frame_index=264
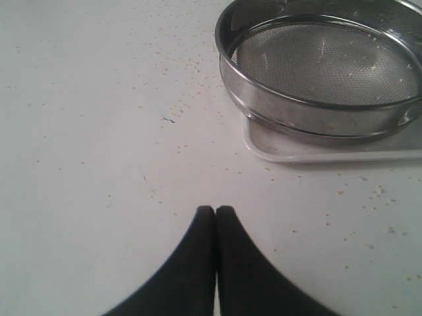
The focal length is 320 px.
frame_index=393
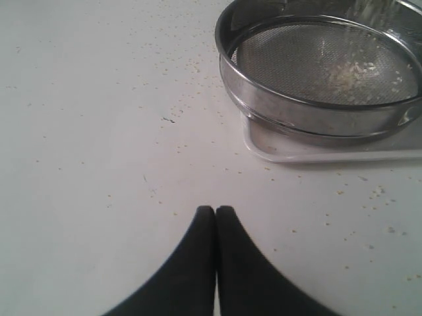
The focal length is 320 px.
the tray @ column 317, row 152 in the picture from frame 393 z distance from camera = 27.5 centimeters
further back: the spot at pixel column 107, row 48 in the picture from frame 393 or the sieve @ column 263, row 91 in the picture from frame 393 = the spot at pixel column 107, row 48 in the picture from frame 393
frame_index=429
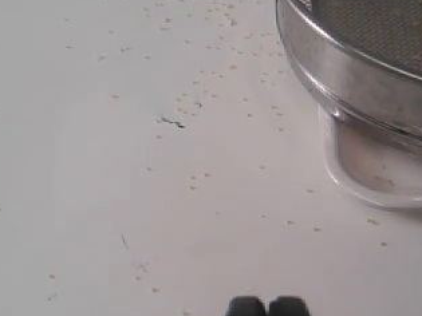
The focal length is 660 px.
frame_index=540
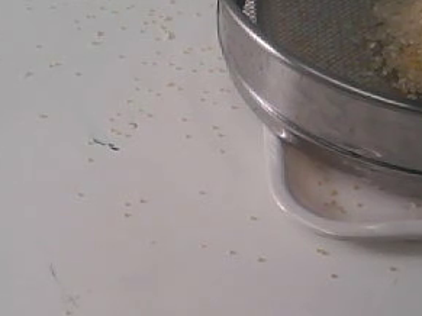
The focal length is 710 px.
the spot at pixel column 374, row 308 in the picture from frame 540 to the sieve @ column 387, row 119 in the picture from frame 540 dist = 6.6 centimeters
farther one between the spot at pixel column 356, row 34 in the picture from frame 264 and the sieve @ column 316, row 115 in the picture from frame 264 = the spot at pixel column 356, row 34 in the picture from frame 264
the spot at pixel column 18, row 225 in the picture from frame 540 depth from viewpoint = 28.9 centimeters
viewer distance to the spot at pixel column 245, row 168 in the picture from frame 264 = 27.2 centimeters
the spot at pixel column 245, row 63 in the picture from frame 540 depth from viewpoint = 28.1 centimeters
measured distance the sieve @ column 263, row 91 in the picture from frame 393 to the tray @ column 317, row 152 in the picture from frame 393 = 7.3 centimeters
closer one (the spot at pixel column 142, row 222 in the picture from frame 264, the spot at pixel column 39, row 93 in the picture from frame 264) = the spot at pixel column 142, row 222 in the picture from frame 264
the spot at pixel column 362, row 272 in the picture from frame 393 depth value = 20.8 centimeters
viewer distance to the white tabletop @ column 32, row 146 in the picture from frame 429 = 32.4 centimeters
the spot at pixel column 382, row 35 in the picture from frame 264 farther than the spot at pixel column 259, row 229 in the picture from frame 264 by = 12.1 centimeters
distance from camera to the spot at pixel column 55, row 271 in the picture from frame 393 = 22.6 centimeters
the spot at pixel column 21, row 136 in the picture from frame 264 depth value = 32.1 centimeters
